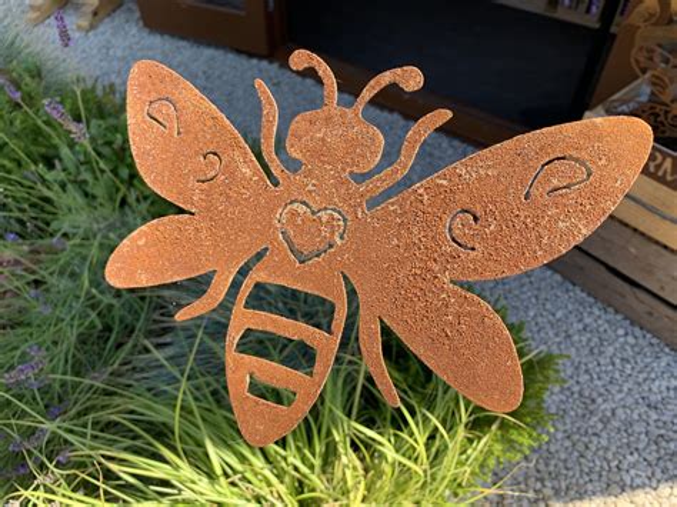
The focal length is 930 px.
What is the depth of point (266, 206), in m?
0.61
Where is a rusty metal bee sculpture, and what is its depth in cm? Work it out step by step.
Location: (354, 234)
Edges: (136, 230), (582, 239)
Size in the image = sqrt((582 - 136)^2 + (239 - 230)^2) = 446 px
Actual size ≈ 28.5 cm
Distance = focal length * actual size / size in the image = 930 * 28.5 / 446 = 59.4 cm
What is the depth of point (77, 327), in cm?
83.5
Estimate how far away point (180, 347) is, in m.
0.83
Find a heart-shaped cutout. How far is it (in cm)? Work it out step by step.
Location: (310, 230)
Edges: (280, 227), (344, 232)
Size in the image = sqrt((344 - 280)^2 + (232 - 227)^2) = 64 px
Actual size ≈ 4.1 cm
Distance = focal length * actual size / size in the image = 930 * 4.1 / 64 = 59.6 cm
